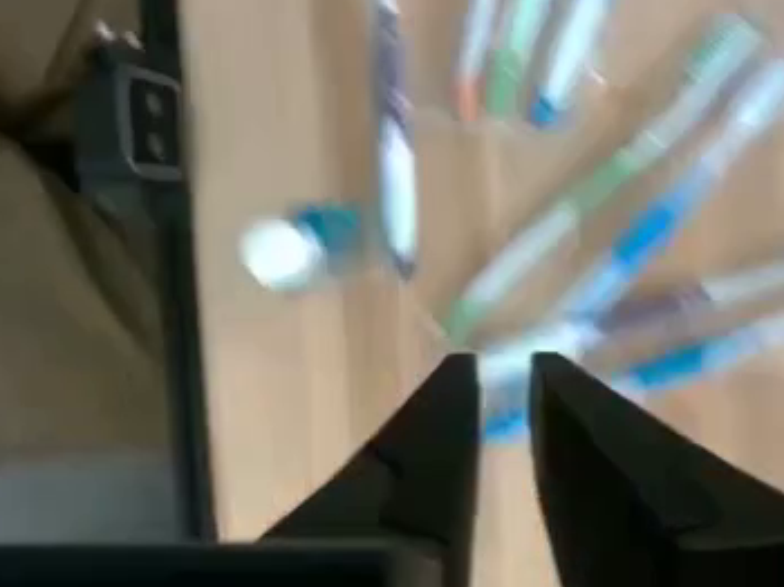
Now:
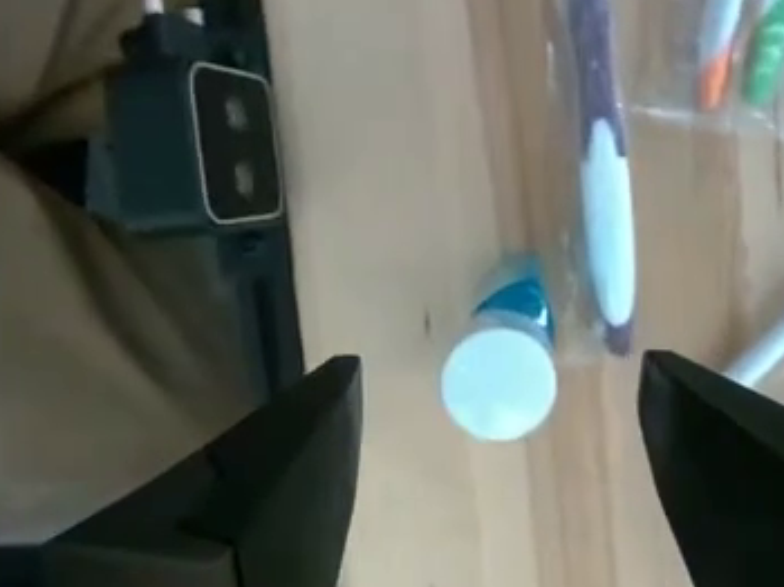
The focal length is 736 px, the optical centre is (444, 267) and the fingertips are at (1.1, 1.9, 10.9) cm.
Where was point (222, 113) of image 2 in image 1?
[145, 102]
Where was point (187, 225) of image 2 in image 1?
[118, 174]
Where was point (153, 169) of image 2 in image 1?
[96, 136]
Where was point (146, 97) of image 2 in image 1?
[95, 91]
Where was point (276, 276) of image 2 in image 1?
[180, 217]
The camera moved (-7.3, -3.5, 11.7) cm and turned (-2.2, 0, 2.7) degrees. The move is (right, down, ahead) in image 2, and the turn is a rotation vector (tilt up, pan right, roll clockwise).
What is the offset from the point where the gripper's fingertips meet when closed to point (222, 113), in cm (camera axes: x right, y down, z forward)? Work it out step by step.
Match in image 1: (145, 102)
Lens distortion: small
With the camera's turn undone = (145, 102) rotated by (2.2, 0, -2.7) degrees = (134, 87)
Parallax in x = 134 - 222 = -88 px
Pixels from centre = 134 - 444 = -310 px
Depth = (focal length * move right - pixels from centre * move ahead) / parallax = (736 * (-7.3) - (-310) * 11.7) / (-88) = (-5372.8 - (-3627)) / (-88) = -1745.8 / (-88) = 19.8 cm
Right of the camera = (x - centre x) * depth / focal length = (222 - 444) * 19.8 / 736 = -6.0 cm
Down from the camera = (y - centre y) * depth / focal length = (113 - 267) * 19.8 / 736 = -4.1 cm
From the fingertips = (right, down, depth) - fingertips = (-6.0, -4.1, 19.8) - (1.1, 1.9, 10.9) = (-7.1, -6.0, 8.9) cm
Between the fingers? no
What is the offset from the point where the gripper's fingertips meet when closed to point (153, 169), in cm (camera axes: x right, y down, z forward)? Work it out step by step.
Match in image 1: (96, 136)
Lens distortion: small
With the camera's turn undone = (96, 136) rotated by (2.2, 0, -2.7) degrees = (87, 123)
Parallax in x = 87 - 153 = -66 px
Pixels from centre = 87 - 444 = -357 px
Depth = (focal length * move right - pixels from centre * move ahead) / parallax = (736 * (-7.3) - (-357) * 11.7) / (-66) = (-5372.8 - (-4176.9)) / (-66) = -1195.9 / (-66) = 18.1 cm
Right of the camera = (x - centre x) * depth / focal length = (153 - 444) * 18.1 / 736 = -7.2 cm
Down from the camera = (y - centre y) * depth / focal length = (169 - 267) * 18.1 / 736 = -2.4 cm
From the fingertips = (right, down, depth) - fingertips = (-7.2, -2.4, 18.1) - (1.1, 1.9, 10.9) = (-8.3, -4.3, 7.2) cm
Between the fingers? no
